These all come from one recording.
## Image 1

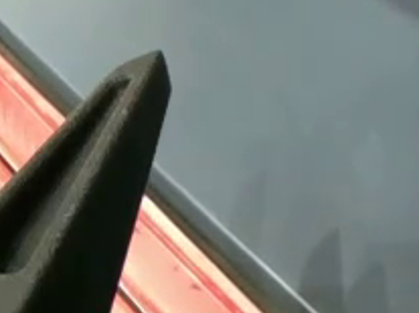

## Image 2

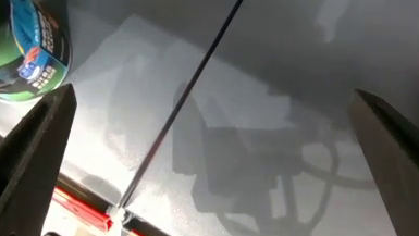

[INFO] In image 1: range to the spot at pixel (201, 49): 29.7 cm
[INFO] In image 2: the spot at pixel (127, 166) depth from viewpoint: 24.4 cm
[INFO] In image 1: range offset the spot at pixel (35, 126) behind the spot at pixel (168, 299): 4.2 cm
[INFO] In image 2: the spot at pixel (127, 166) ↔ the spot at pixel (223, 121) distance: 7.3 cm
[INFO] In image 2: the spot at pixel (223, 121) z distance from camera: 25.2 cm
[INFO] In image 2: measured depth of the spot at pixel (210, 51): 26.4 cm
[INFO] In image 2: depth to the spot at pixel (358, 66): 26.4 cm
